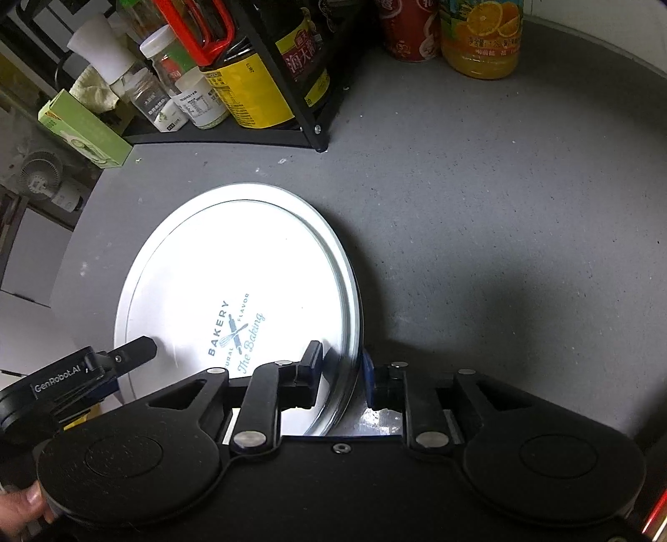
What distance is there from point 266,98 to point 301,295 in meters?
0.154

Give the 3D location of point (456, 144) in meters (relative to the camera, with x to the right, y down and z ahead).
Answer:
(0.089, -0.099, 0.214)

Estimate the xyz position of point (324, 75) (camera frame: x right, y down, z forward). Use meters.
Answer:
(-0.014, -0.168, 0.225)

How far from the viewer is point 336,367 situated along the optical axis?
5.41 inches

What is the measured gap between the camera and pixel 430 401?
2.80 inches

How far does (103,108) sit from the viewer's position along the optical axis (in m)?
0.300

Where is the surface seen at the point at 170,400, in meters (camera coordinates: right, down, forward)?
(-0.047, 0.035, 0.070)

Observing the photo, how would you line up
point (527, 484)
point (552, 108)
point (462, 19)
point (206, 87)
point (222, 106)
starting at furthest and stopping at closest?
point (222, 106), point (206, 87), point (552, 108), point (462, 19), point (527, 484)

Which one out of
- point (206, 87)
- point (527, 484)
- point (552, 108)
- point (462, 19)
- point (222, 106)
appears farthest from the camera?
point (222, 106)

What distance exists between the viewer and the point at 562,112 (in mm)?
196

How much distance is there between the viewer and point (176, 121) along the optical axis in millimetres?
300

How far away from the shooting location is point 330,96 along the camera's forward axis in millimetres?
243

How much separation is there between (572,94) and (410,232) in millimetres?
228

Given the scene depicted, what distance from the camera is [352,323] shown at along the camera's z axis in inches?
5.61

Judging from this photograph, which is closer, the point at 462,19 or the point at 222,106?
the point at 462,19

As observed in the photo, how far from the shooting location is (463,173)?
0.671 ft

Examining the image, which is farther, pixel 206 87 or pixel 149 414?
pixel 206 87

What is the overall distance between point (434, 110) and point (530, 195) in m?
0.110

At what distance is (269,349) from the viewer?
17.3 centimetres

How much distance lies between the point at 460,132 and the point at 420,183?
0.201 feet

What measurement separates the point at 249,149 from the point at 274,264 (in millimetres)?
156

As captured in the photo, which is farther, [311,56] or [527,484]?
[311,56]

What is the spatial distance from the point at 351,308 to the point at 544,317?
0.399 feet
